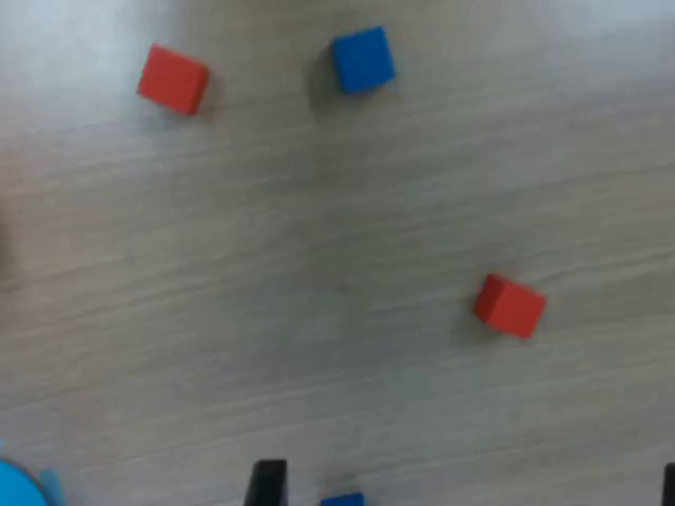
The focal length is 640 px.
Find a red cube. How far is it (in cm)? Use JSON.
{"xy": [174, 79], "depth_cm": 30.5}
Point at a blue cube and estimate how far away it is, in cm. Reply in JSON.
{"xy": [362, 55], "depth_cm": 31.1}
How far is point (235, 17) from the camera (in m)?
0.327
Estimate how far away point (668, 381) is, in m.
0.383
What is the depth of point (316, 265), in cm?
35.4
